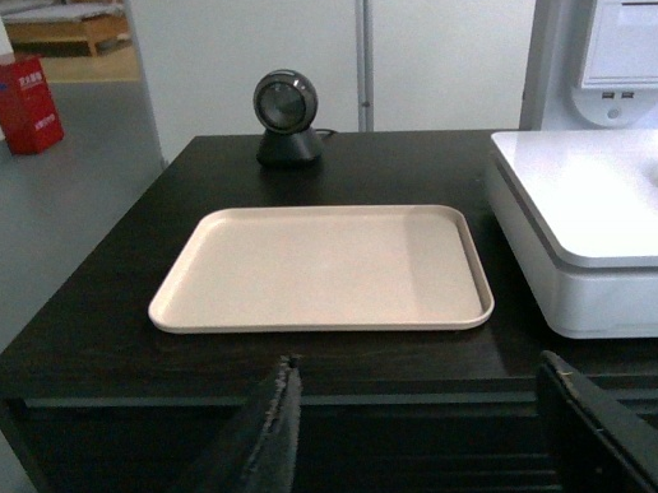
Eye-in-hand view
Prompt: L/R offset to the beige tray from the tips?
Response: Left: 10.1 cm.

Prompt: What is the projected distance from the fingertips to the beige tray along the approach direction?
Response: About 36.2 cm.

